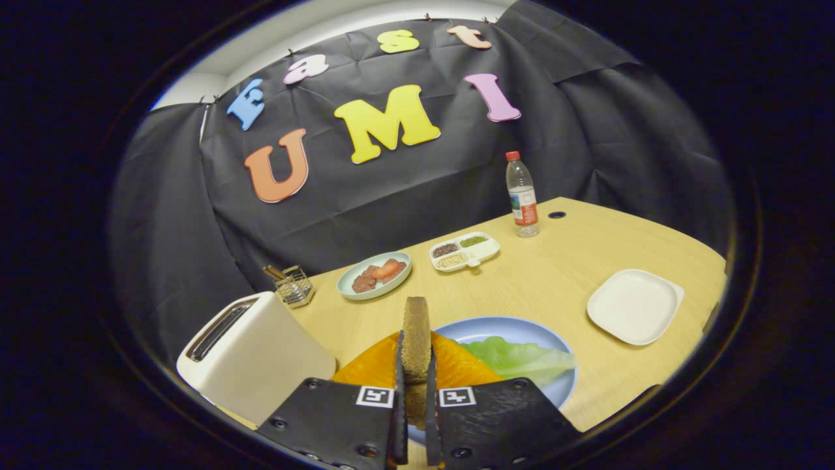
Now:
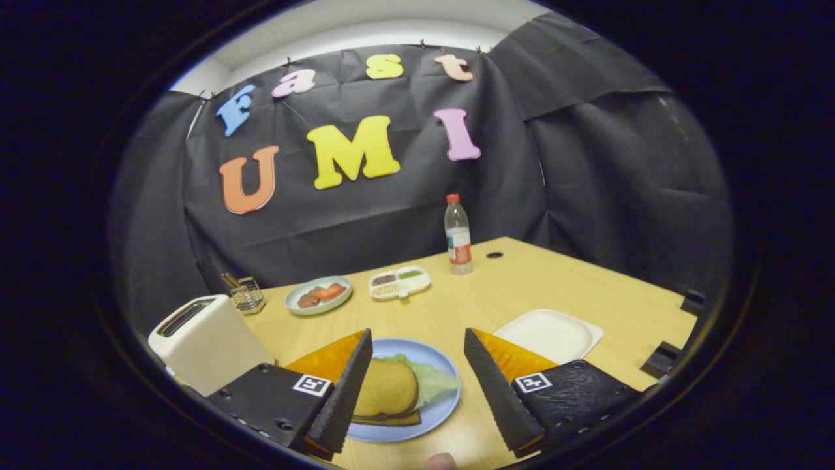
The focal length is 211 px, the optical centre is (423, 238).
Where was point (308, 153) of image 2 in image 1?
[339, 129]
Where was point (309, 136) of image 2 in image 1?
[337, 112]
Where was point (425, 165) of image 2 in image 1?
[467, 128]
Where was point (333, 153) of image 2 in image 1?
[366, 125]
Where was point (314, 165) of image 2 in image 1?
[347, 140]
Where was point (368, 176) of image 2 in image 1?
[408, 144]
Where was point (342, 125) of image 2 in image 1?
[370, 98]
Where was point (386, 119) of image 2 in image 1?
[416, 87]
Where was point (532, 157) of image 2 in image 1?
[570, 117]
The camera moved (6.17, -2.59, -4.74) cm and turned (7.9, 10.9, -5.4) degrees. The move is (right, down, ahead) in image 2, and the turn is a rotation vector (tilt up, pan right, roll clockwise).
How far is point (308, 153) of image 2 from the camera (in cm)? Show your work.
In image 1: (339, 129)
Lens distortion: too large to triangulate
Depth by eye ≈ 70.8 cm
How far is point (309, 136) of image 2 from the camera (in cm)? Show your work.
In image 1: (337, 112)
Lens distortion: too large to triangulate
Depth by eye ≈ 69.2 cm
